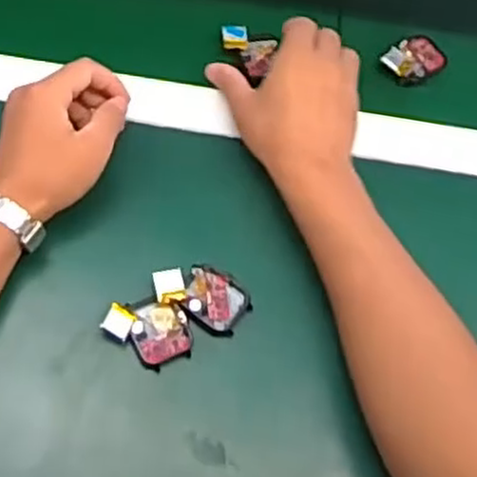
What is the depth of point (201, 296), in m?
0.500
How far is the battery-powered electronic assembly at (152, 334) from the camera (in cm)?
49.7
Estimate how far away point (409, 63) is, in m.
0.610
